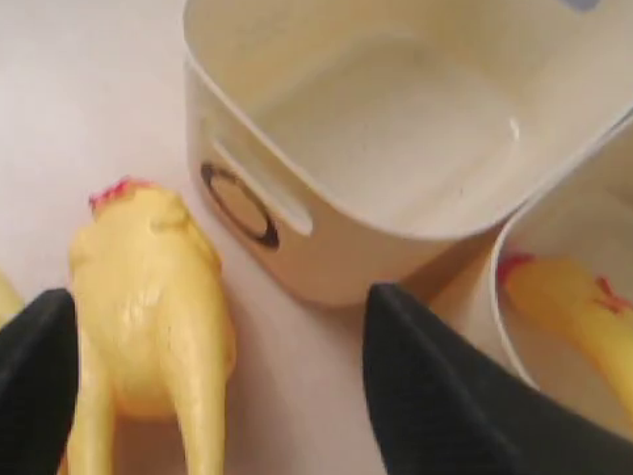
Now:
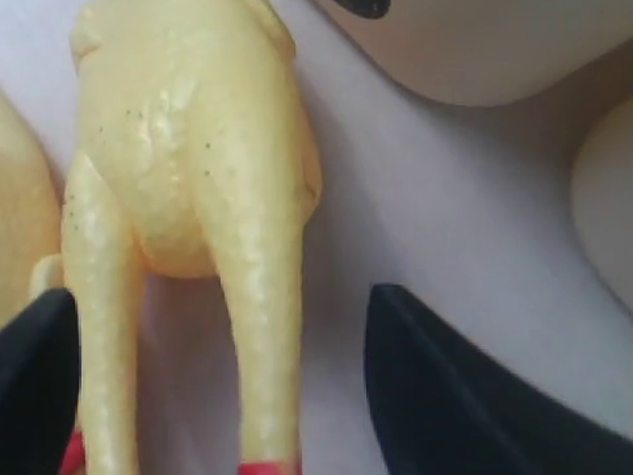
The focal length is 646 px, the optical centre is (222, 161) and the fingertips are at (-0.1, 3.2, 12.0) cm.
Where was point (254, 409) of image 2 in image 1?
out of view
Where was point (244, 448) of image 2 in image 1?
out of view
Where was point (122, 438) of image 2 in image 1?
out of view
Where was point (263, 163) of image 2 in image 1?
[203, 339]
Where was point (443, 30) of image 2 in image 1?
[309, 264]
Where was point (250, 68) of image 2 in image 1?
[195, 281]
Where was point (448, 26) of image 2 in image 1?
[311, 262]
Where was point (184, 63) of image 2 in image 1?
[153, 275]
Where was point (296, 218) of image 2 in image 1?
[222, 374]
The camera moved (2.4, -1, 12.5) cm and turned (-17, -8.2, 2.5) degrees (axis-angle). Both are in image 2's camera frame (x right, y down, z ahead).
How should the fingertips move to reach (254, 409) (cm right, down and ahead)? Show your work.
Match in image 1: out of view, so can't triangulate
Depth by eye ~ 14.1 cm
Right of the camera = (x - centre x) * depth / focal length = (254 - 222) * 14.1 / 646 = 0.7 cm
Down from the camera = (y - centre y) * depth / focal length = (409 - 161) * 14.1 / 646 = 5.4 cm
Offset = (right, down, depth) - fingertips = (0.7, 5.4, 14.1) - (-0.1, 3.2, 12.0) = (0.8, 2.2, 2.1) cm
Would the fingertips close on that exact spot? no
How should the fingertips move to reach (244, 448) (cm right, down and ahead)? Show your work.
Match in image 1: out of view, so can't triangulate
Depth by eye ~ 14.0 cm
Right of the camera = (x - centre x) * depth / focal length = (244 - 222) * 14.0 / 646 = 0.5 cm
Down from the camera = (y - centre y) * depth / focal length = (448 - 161) * 14.0 / 646 = 6.2 cm
Offset = (right, down, depth) - fingertips = (0.5, 6.2, 14.0) - (-0.1, 3.2, 12.0) = (0.6, 3.0, 2.0) cm
Would the fingertips close on that exact spot? no
